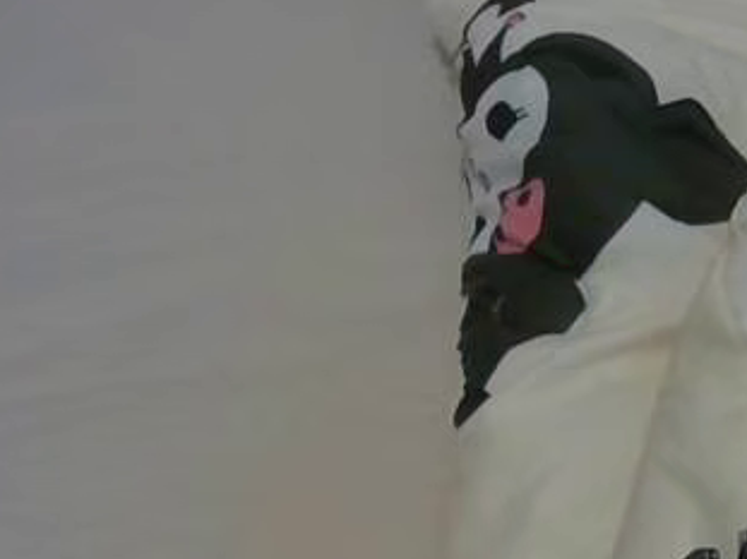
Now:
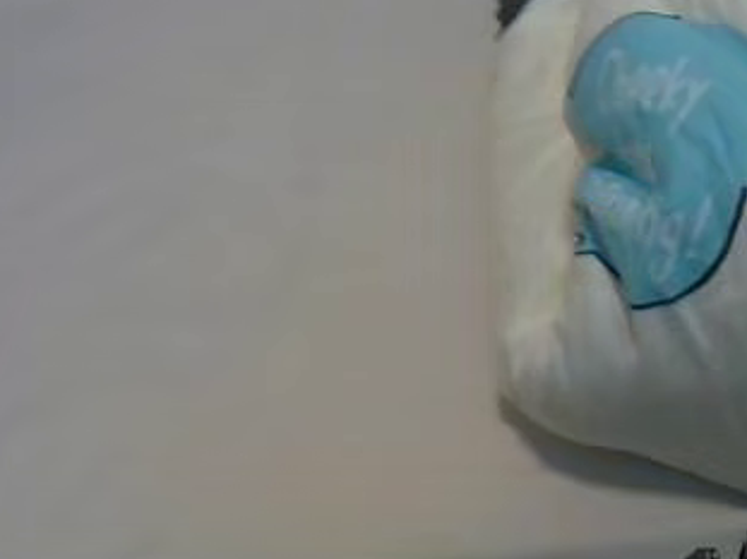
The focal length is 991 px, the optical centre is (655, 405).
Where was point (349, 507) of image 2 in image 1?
out of view
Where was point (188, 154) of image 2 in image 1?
[53, 544]
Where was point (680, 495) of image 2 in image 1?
out of view
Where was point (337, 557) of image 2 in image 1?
out of view
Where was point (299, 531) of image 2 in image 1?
out of view
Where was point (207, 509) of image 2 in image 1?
out of view
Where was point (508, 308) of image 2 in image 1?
out of view
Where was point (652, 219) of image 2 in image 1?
out of view
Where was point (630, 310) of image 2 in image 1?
out of view
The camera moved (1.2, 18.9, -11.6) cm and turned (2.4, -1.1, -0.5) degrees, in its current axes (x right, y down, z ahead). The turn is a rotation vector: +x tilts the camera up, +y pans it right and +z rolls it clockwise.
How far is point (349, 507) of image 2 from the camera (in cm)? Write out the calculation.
In image 1: out of view, so can't triangulate
Depth by eye ≈ 34.0 cm
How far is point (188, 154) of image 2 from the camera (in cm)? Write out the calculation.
In image 1: (53, 544)
Lens distortion: small
Corrected for the turn = (53, 544) rotated by (-2.4, 1.1, 0.5) degrees = (74, 580)
Shift in y = 580 − 154 = 426 px
Pixels from centre = 580 − 405 = 175 px
Depth = (focal length × move down − pixels from centre × move ahead) ÷ shift = (991 × 18.9 − 175 × (-11.6)) ÷ 426 = (18729.9 − (-2030)) ÷ 426 = 20759.9 ÷ 426 = 48.7 cm
